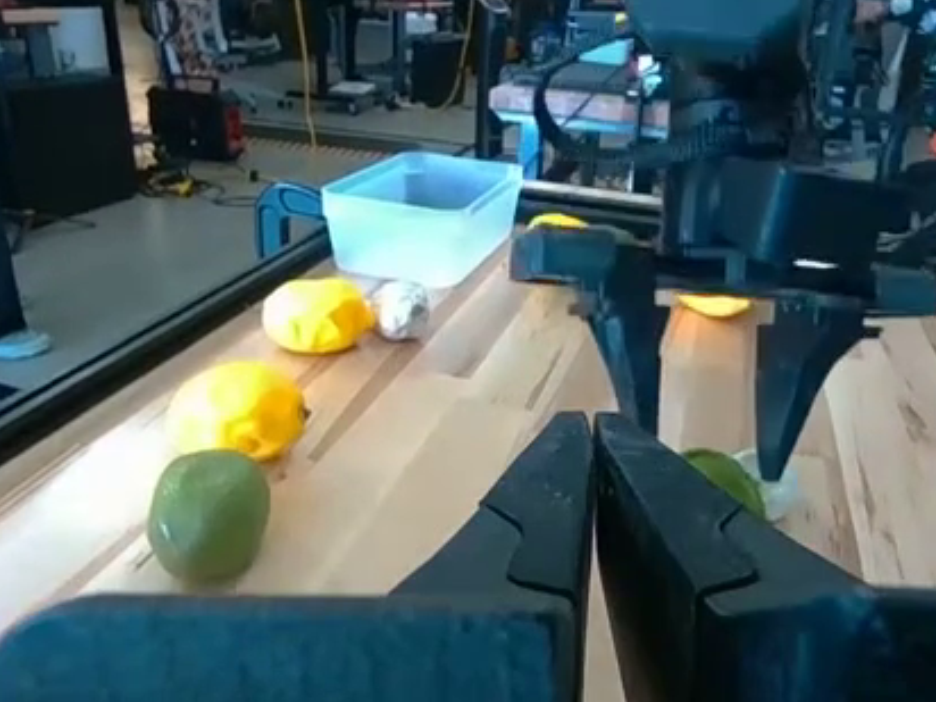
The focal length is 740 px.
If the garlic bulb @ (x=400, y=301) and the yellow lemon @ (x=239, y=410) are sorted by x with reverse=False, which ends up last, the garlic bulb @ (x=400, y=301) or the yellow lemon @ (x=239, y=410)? the garlic bulb
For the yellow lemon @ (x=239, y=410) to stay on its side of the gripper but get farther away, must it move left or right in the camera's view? left
